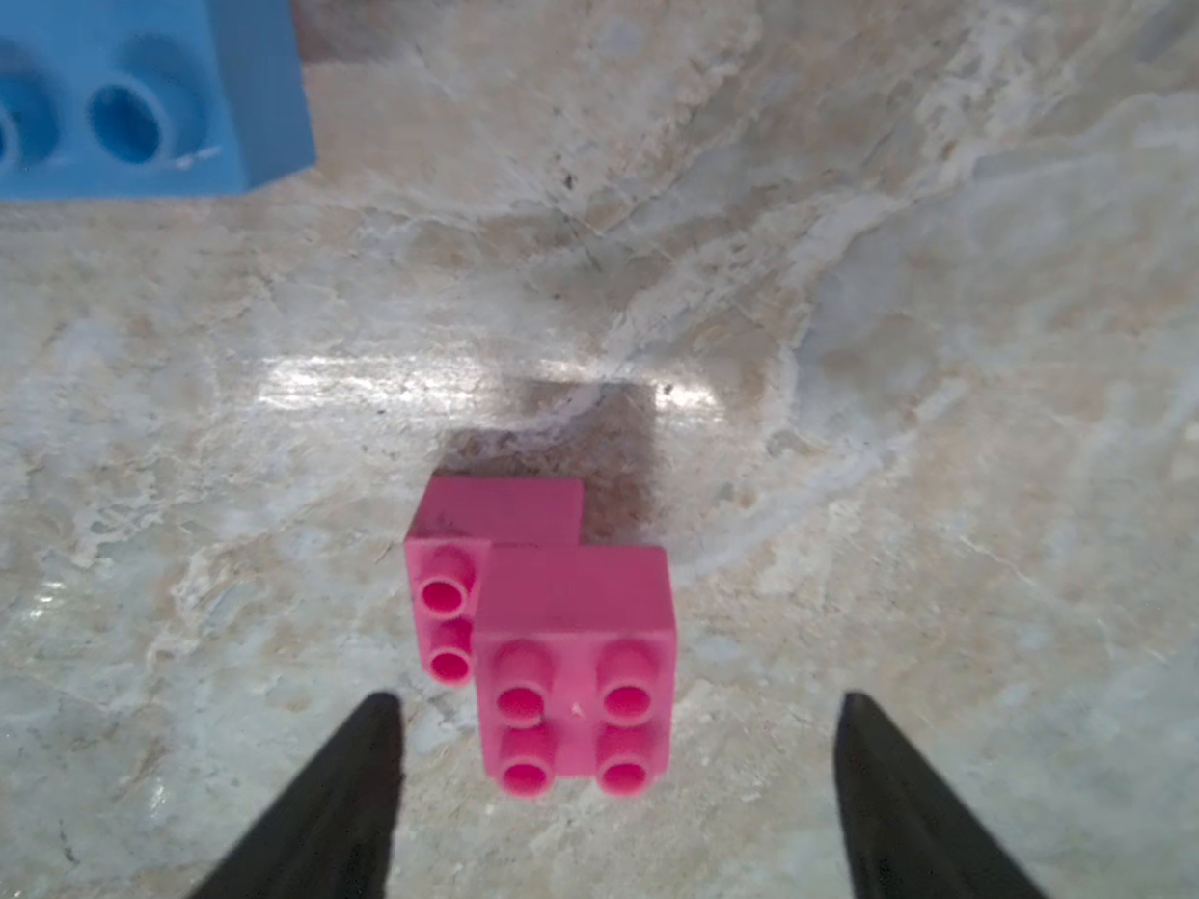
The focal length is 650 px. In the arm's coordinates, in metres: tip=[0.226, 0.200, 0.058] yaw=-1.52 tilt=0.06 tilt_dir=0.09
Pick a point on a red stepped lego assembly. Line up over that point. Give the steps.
Red stepped lego assembly: at (537, 612)
Going straight down, the gripper lands at: (633, 698)
Gap right in the picture ≈ -0.014 m
Gap up in the picture ≈ 0.011 m
Picture right, in the arm's axes = (cos(yaw), sin(yaw)) = (cos(-1.52), sin(-1.52)) = (0.051, -0.999)
Picture up, in the arm's axes = (-sin(yaw), cos(yaw)) = (0.999, 0.051)
Move = gap right · picture right + gap up · picture up = -0.014 · (0.051, -0.999) + 0.011 · (0.999, 0.051) = (0.010, 0.015) m
New position = tip + move = (0.226, 0.200) + (0.010, 0.015) = (0.236, 0.215) m
Distance to move = √(0.010² + 0.015²) = 0.018 m
Lined up before the move (within 0.02 m)? 0.018 < 0.02, so yes
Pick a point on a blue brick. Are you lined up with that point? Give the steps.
Blue brick: at (16, 9)
Going straight down, the gripper lands at: (633, 698)
Gap right in the picture ≈ -0.062 m
Gap up in the picture ≈ 0.088 m
Picture right, in the arm's axes = (cos(yaw), sin(yaw)) = (cos(-1.52), sin(-1.52)) = (0.051, -0.999)
Picture up, in the arm's axes = (-sin(yaw), cos(yaw)) = (0.999, 0.051)
Move = gap right · picture right + gap up · picture up = -0.062 · (0.051, -0.999) + 0.088 · (0.999, 0.051) = (0.085, 0.066) m
New position = tip + move = (0.226, 0.200) + (0.085, 0.066) = (0.311, 0.266) m
Distance to move = √(0.085² + 0.066²) = 0.108 m
Lined up (within 0.02 m)? 0.108 ≥ 0.02, so no
